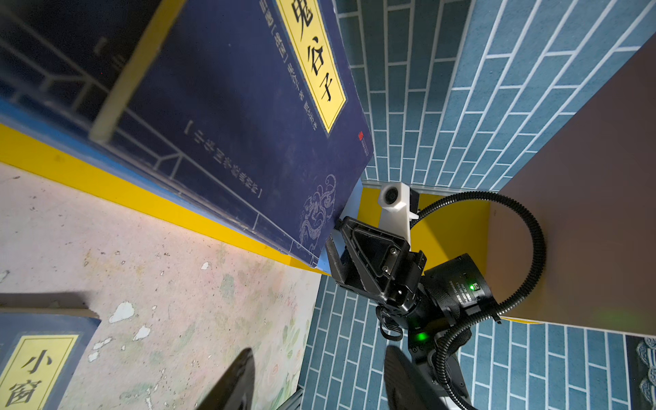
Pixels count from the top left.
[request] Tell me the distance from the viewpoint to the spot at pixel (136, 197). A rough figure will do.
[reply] Approx. 9 in
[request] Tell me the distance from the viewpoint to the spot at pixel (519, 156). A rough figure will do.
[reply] Approx. 23 in
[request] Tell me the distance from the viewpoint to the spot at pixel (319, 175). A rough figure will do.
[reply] Approx. 7 in
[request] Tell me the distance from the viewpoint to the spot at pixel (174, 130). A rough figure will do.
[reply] Approx. 3 in
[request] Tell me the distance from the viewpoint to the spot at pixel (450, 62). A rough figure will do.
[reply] Approx. 16 in
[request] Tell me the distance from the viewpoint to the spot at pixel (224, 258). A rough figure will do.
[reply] Approx. 14 in
